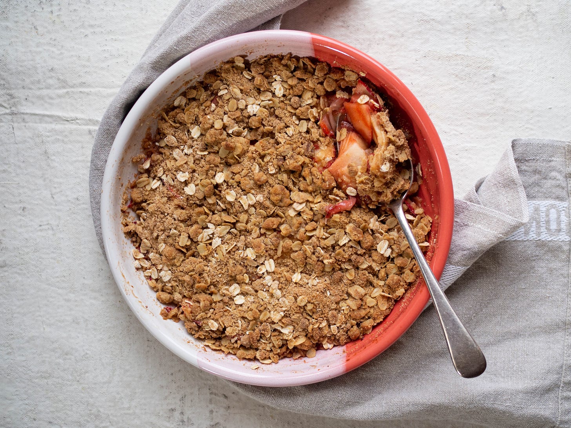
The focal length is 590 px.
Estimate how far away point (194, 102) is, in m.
0.46
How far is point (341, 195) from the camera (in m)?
0.45
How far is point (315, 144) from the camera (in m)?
0.45
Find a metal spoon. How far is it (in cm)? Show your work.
Pixel: (446, 312)
Endpoints: (410, 160), (475, 376)
Size in the image = sqrt((475 - 410)**2 + (376 - 160)**2) = 226 px
Actual size ~ 15.7 cm
Distance = focal length * actual size / size in the image = 590 * 15.7 / 226 = 41.0 cm
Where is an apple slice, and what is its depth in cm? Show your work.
Pixel: (350, 160)
Endpoints: (341, 188), (357, 133)
Size in the image = sqrt((357 - 341)**2 + (188 - 133)**2) = 57 px
Actual size ~ 4.3 cm
Distance = focal length * actual size / size in the image = 590 * 4.3 / 57 = 44.5 cm
